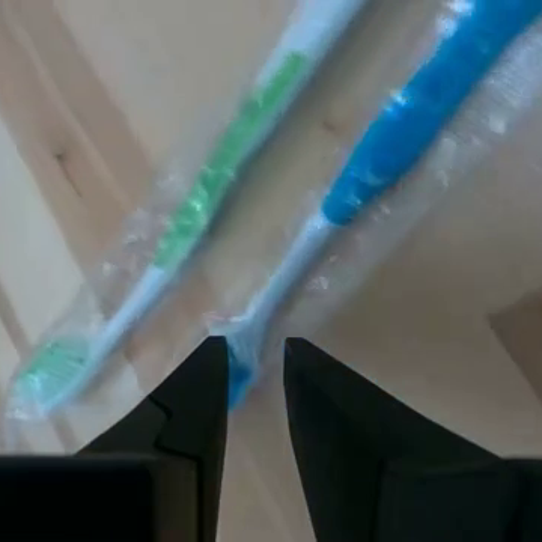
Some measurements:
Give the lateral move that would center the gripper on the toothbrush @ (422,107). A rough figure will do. It's 0.03 m right.
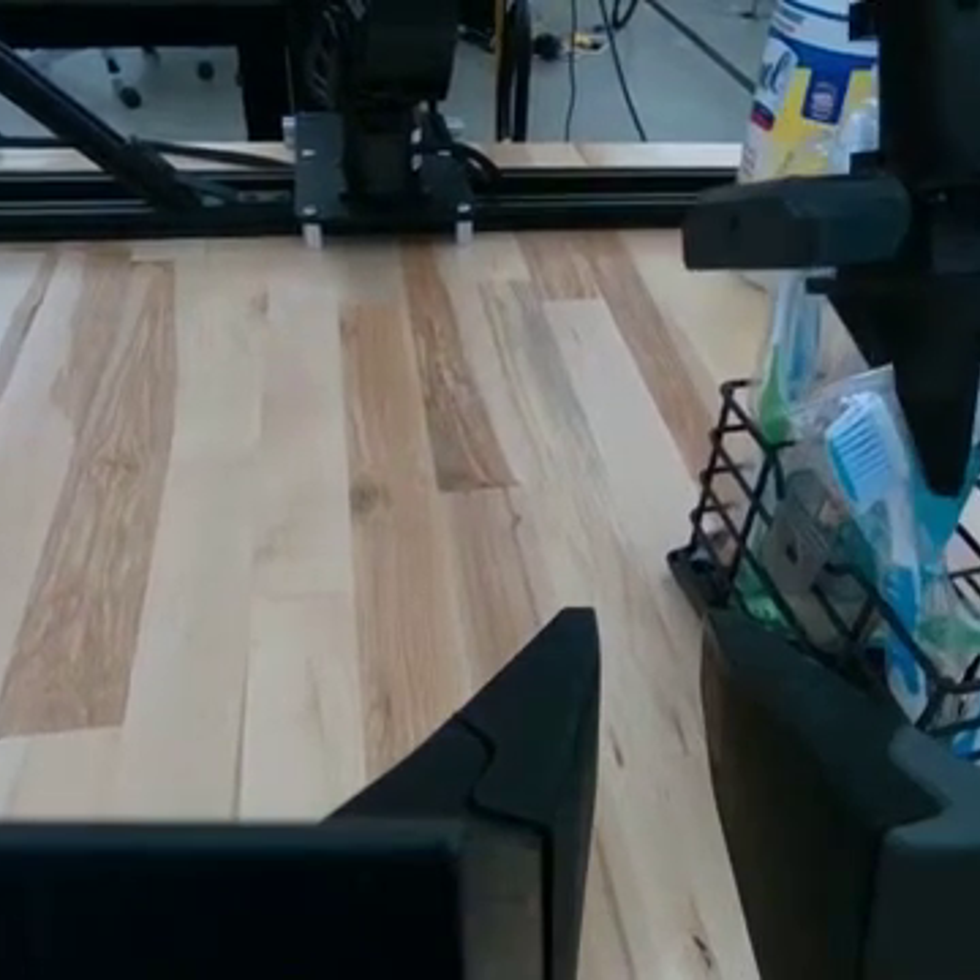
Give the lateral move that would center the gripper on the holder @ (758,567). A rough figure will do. It's 0.06 m right.
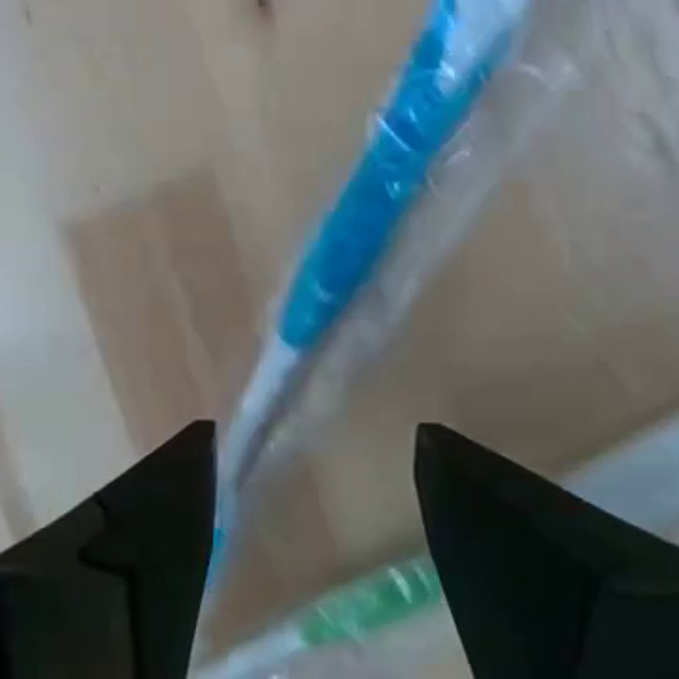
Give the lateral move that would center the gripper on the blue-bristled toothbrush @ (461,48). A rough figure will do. It's 0.02 m right.
